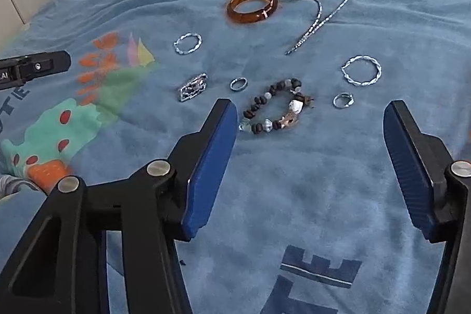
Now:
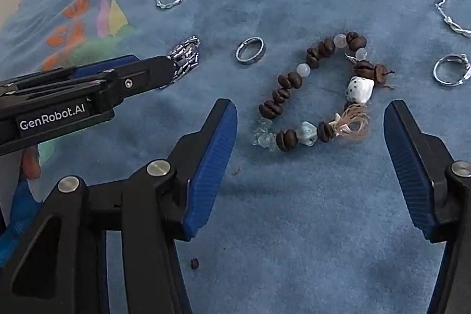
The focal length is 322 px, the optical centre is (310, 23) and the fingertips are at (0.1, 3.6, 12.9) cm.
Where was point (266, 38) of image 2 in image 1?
[248, 78]
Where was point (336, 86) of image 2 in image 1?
[283, 104]
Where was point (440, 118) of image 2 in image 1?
[332, 122]
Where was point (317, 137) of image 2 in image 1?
[272, 127]
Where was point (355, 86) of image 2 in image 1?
[292, 104]
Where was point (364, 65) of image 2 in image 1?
[298, 95]
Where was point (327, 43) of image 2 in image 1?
[281, 83]
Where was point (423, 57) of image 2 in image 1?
[329, 93]
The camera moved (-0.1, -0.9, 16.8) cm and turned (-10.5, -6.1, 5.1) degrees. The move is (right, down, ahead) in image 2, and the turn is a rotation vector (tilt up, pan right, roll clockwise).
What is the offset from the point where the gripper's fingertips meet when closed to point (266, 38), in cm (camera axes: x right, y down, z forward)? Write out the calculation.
Same point in image 1: (248, 78)
Lens distortion: too large to triangulate
Depth by eye ≈ 20.4 cm
Right of the camera = (x - centre x) × depth / focal length = (266 - 310) × 20.4 / 322 = -2.8 cm
Down from the camera = (y - centre y) × depth / focal length = (38 - 23) × 20.4 / 322 = 1.0 cm
From the fingertips = (right, down, depth) - fingertips = (-2.8, 1.0, 20.4) - (0.1, 3.6, 12.9) = (-2.9, -2.6, 7.5) cm
Is that point where the fingertips would close? no
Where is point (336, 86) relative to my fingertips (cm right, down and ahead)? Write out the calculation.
Same point in image 1: (283, 104)
Lens distortion: too large to triangulate
Depth by eye ≈ 16.7 cm
Right of the camera = (x - centre x) × depth / focal length = (336 - 310) × 16.7 / 322 = 1.3 cm
Down from the camera = (y - centre y) × depth / focal length = (86 - 23) × 16.7 / 322 = 3.3 cm
From the fingertips = (right, down, depth) - fingertips = (1.3, 3.3, 16.7) - (0.1, 3.6, 12.9) = (1.2, -0.3, 3.8) cm
Is that point where the fingertips would close? no
